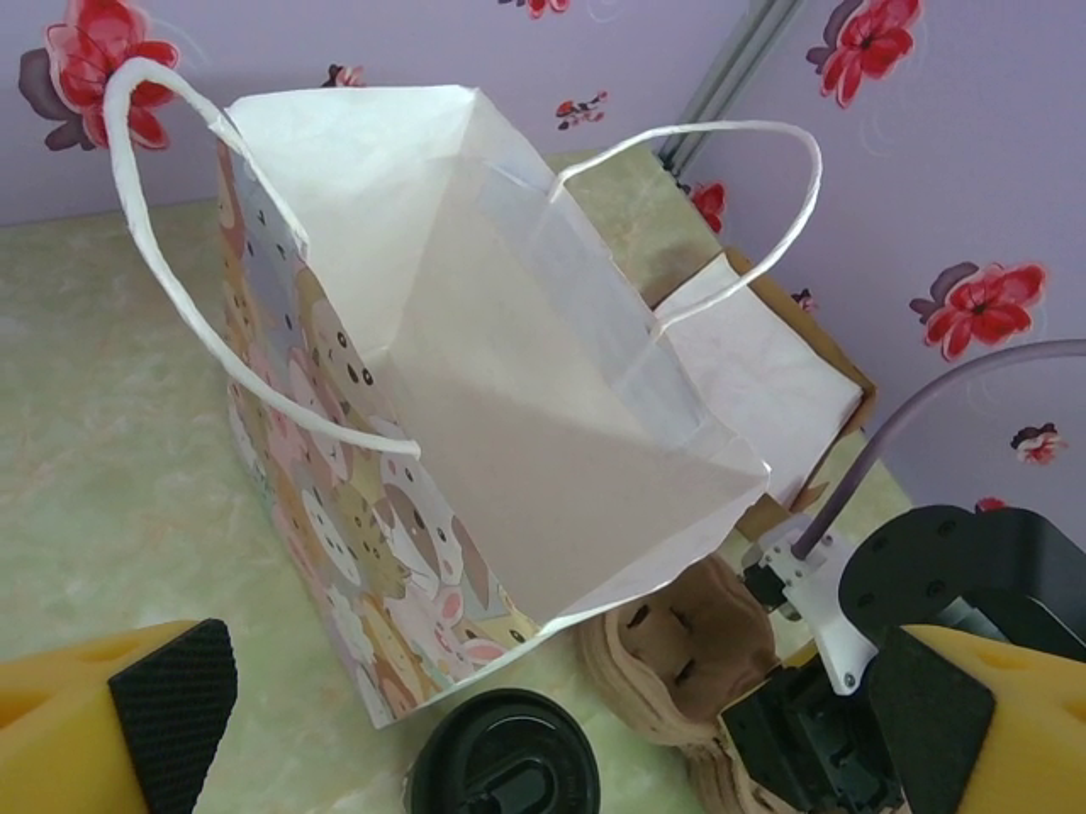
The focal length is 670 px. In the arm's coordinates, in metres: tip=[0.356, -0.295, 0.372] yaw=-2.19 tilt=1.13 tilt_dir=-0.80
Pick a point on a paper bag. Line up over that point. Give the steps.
Paper bag: at (509, 423)
Going straight down, the gripper lands at: (322, 780)
Gap right in the image ~ 0.058 m
Gap up in the image ~ 0.172 m
Image right, in the arm's axes = (cos(yaw), sin(yaw)) = (cos(-2.19), sin(-2.19)) = (-0.580, -0.814)
Image up, in the arm's axes = (-sin(yaw), cos(yaw)) = (0.814, -0.580)
Move = gap right * image right + gap up * image up = 0.058 * (-0.580, -0.814) + 0.172 * (0.814, -0.580) = (0.106, -0.147) m
Goal = tip + move = (0.356, -0.295) + (0.106, -0.147) = (0.462, -0.442) m
Distance to move = sqrt(0.106**2 + (-0.147)**2) = 0.181 m
Lined up before moving (within 0.02 m)? 0.181 >= 0.02, so no
